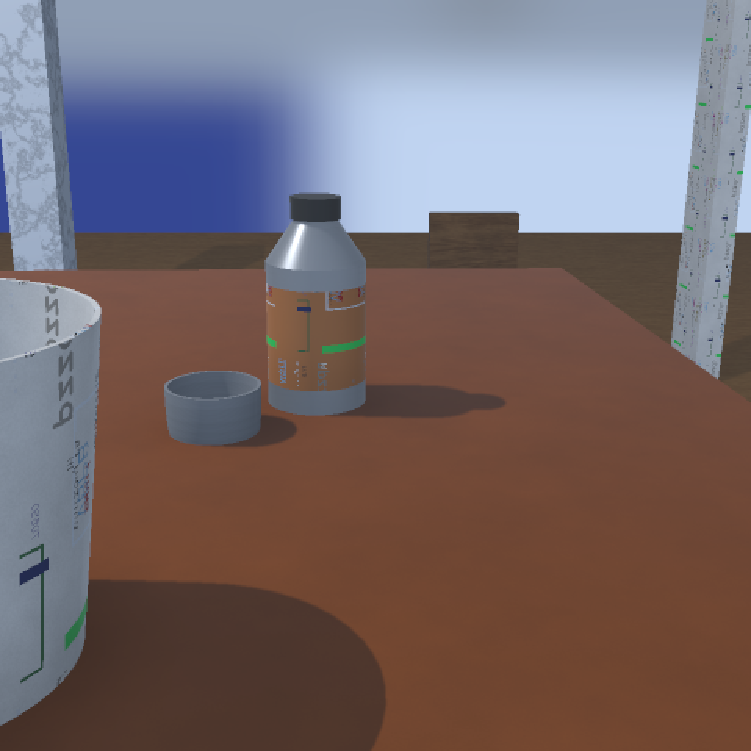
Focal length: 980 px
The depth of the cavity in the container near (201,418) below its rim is 2.3 cm.
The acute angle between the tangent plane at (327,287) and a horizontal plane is 89°.
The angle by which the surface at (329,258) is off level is 55°.
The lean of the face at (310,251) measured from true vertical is 35°.
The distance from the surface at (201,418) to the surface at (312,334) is 8.4 cm.
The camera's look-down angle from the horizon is 17°.
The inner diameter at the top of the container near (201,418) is 5.0 cm.
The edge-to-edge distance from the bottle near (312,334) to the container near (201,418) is 2.1 cm.
